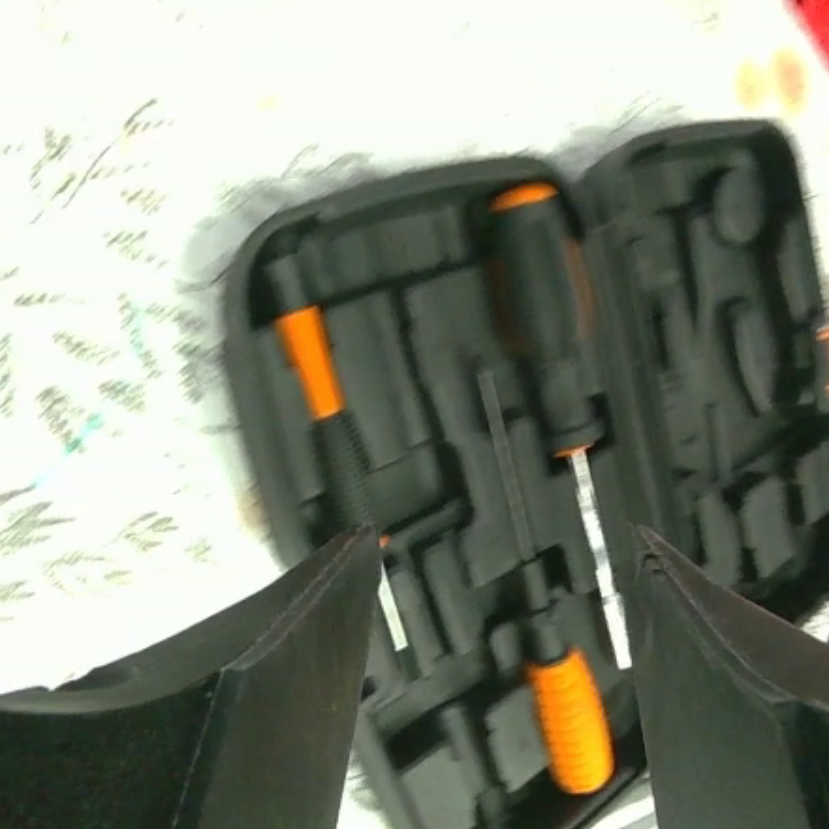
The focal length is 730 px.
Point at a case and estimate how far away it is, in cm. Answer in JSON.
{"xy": [702, 375], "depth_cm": 35.3}
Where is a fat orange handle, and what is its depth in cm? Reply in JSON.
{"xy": [576, 732], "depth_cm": 28.7}
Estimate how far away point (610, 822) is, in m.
0.348
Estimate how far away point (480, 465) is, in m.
0.256
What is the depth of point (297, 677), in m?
0.095
